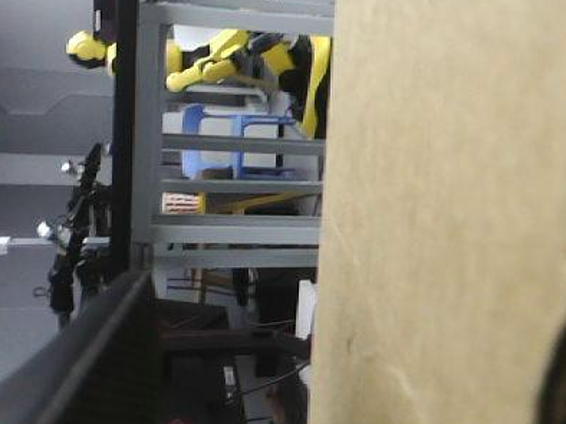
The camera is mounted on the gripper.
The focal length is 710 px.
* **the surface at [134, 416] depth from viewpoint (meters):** 0.10
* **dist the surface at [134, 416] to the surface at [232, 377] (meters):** 1.47
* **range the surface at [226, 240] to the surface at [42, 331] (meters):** 1.68
